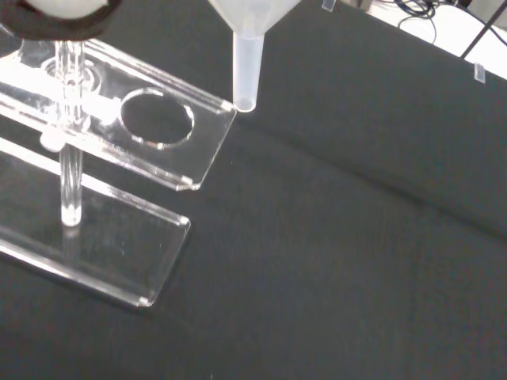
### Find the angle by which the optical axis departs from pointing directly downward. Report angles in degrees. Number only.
37

